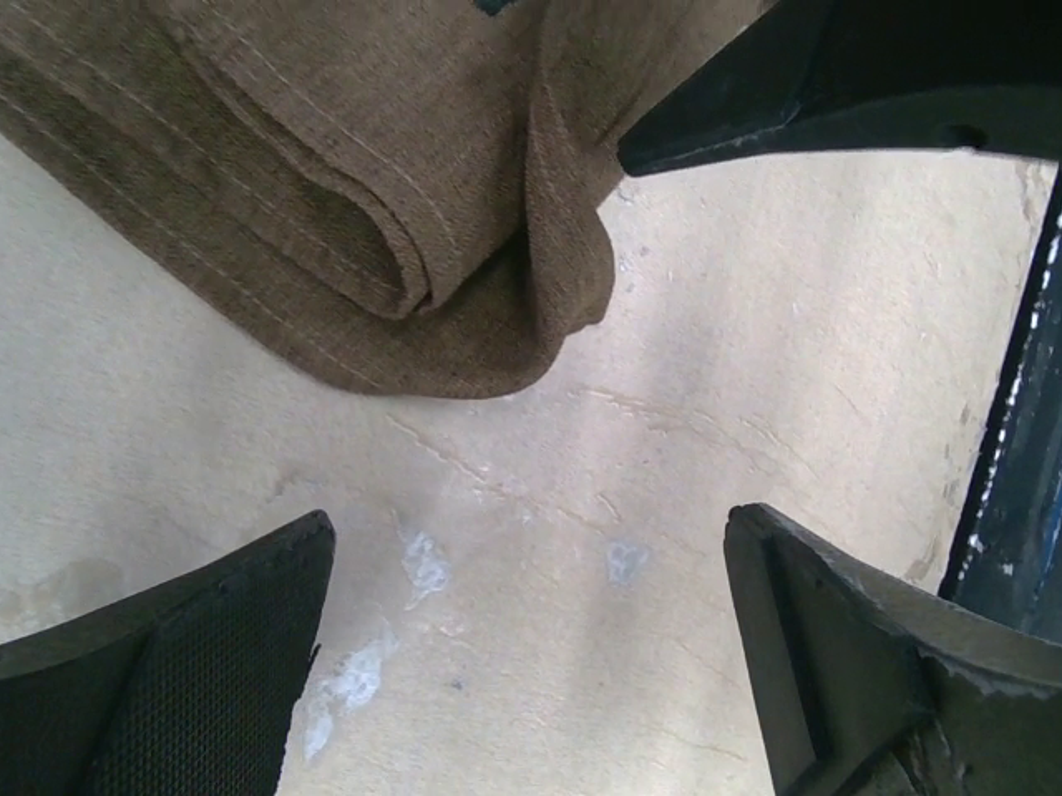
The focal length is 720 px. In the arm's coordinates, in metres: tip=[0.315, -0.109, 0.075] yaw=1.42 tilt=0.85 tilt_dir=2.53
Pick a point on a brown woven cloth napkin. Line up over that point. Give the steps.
Brown woven cloth napkin: at (341, 153)
Spot straight below the gripper: (446, 470)
Gap right in the image ≈ -0.033 m
Gap up in the image ≈ 0.079 m
Image right, in the arm's axes = (cos(yaw), sin(yaw)) = (cos(1.42), sin(1.42)) = (0.150, 0.989)
Image up, in the arm's axes = (-sin(yaw), cos(yaw)) = (-0.989, 0.150)
Move = gap right · image right + gap up · image up = -0.033 · (0.150, 0.989) + 0.079 · (-0.989, 0.150) = (-0.083, -0.021) m
Target = tip + move = (0.315, -0.109) + (-0.083, -0.021) = (0.232, -0.130) m
Length of the move = √((-0.083)² + (-0.021)²) = 0.086 m
Lined up to begin with (within 0.02 m)? 0.086 ≥ 0.02, so no
